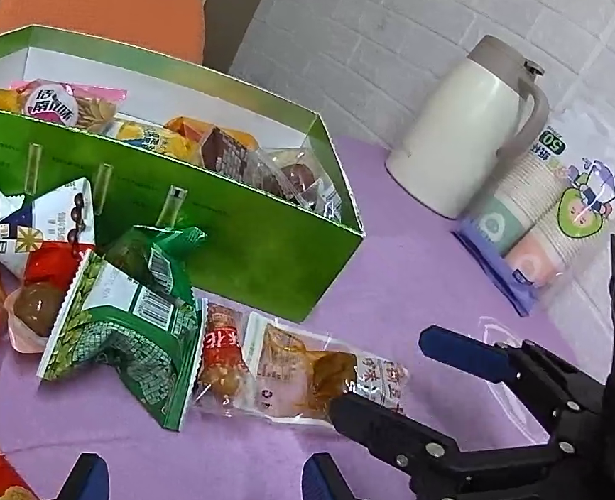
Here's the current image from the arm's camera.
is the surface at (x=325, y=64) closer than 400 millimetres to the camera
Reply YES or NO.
NO
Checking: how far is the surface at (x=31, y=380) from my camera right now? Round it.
14 centimetres
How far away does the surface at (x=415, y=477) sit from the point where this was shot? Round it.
13 centimetres
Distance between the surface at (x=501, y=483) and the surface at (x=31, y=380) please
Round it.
18 centimetres
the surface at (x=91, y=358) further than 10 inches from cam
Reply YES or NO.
NO
